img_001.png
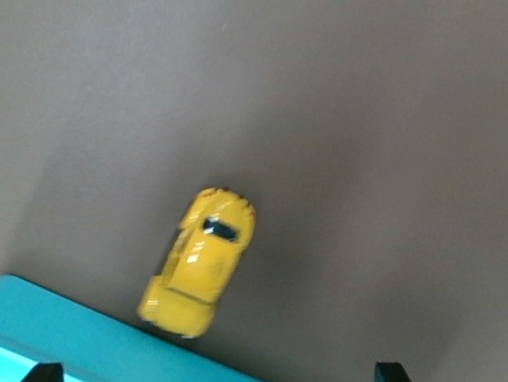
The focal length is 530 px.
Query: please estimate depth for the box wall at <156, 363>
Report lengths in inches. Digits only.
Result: 13.6
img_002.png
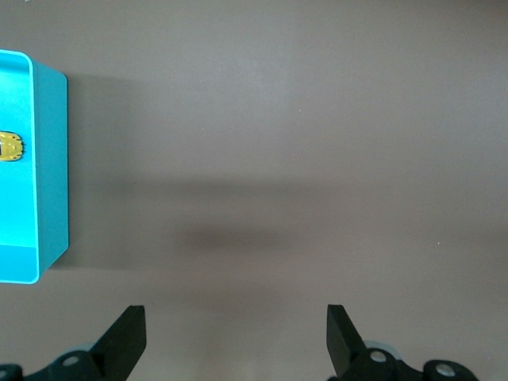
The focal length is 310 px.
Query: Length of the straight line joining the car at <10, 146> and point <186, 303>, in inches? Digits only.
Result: 15.9
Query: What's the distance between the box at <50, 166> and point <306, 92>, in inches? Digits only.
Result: 16.4
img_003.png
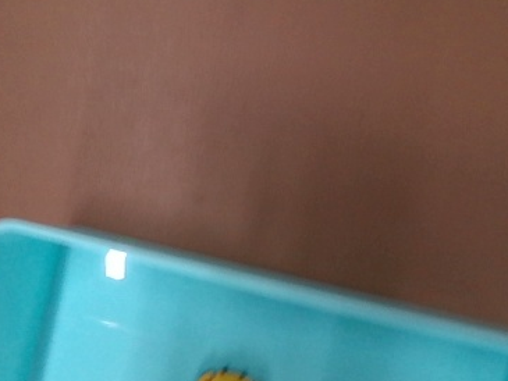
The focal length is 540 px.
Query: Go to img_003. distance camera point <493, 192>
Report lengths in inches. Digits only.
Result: 13.8
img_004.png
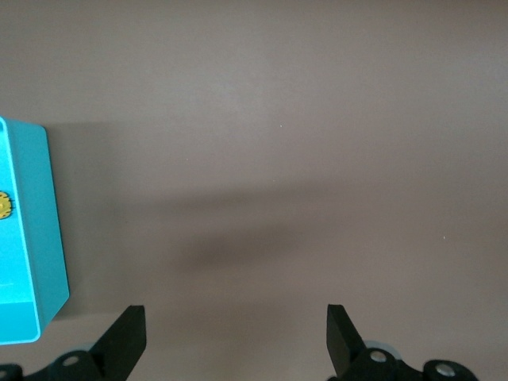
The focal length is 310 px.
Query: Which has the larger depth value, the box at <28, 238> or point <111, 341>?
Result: box at <28, 238>
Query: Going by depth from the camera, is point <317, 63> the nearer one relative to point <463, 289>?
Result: Yep.
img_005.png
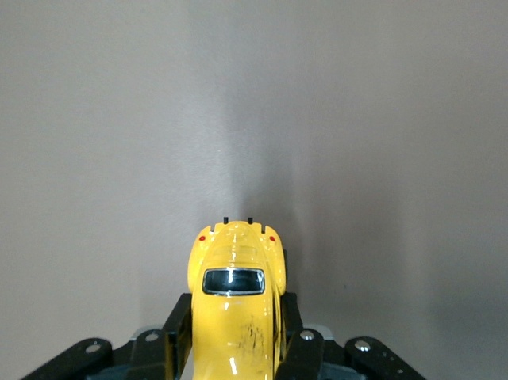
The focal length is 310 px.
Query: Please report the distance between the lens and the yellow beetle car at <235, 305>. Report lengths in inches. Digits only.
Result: 5.0
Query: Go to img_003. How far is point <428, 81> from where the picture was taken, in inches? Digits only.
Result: 13.7
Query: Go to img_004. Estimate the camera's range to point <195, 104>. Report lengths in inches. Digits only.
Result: 19.6
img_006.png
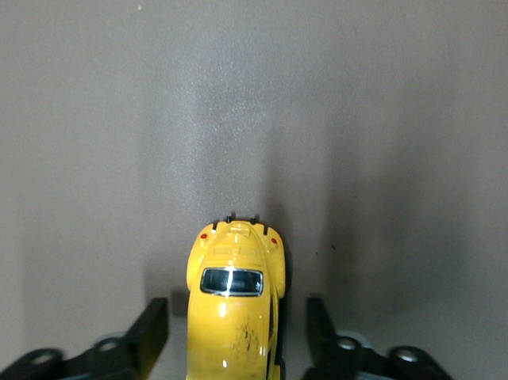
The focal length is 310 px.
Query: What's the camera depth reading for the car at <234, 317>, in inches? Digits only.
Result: 4.8
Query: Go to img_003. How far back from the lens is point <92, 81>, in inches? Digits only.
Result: 13.0
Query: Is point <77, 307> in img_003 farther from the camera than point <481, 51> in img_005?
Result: Yep.
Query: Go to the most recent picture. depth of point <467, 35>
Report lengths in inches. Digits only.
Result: 5.4
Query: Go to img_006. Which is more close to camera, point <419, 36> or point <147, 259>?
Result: point <419, 36>
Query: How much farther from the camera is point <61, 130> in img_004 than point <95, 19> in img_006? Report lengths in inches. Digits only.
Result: 13.4
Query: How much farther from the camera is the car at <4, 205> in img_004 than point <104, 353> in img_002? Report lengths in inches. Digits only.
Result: 15.1
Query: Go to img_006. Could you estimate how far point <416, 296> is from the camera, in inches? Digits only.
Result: 6.0
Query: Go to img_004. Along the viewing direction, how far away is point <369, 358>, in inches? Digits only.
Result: 4.1
